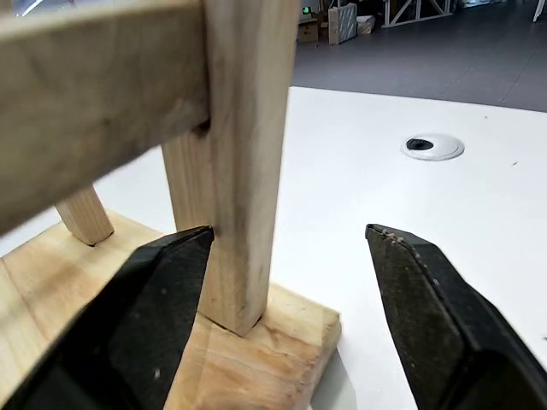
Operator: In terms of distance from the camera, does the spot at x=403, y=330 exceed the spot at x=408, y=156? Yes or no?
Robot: No.
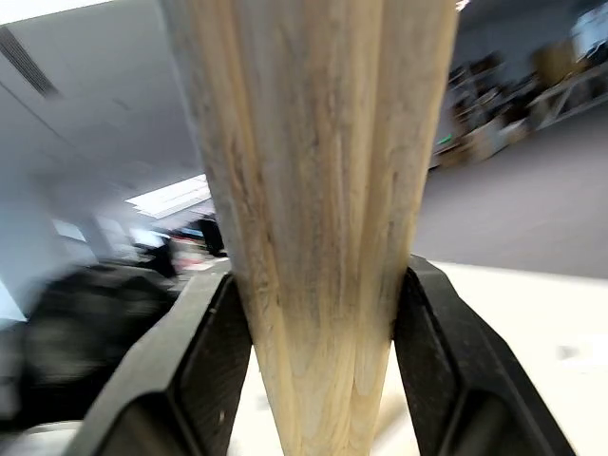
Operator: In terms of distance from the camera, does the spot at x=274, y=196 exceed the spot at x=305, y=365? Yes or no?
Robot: No.
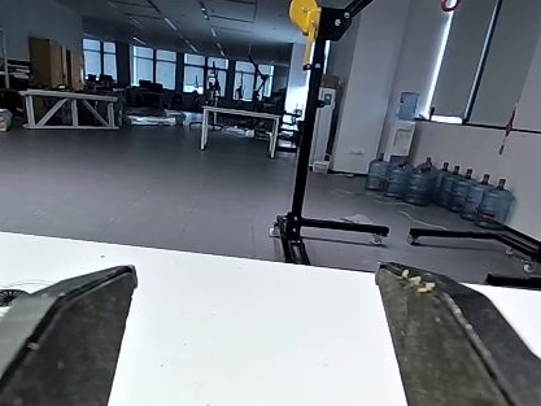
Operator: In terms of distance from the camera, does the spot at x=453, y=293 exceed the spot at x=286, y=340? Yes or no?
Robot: No.
